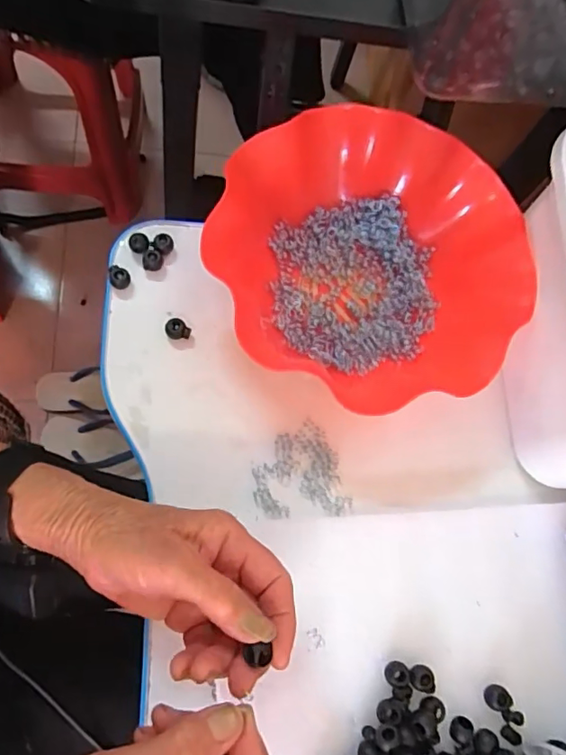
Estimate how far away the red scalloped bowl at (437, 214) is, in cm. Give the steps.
Endpoints: (201, 259), (533, 259)
Physical size ≈ 24.6 cm
Apparent size = 533 - 201 = 332 px
Focal length ≈ 520 px
Depth = focal length · physical size / apparent size = 520 · 24.6 / 332 = 38.5 cm
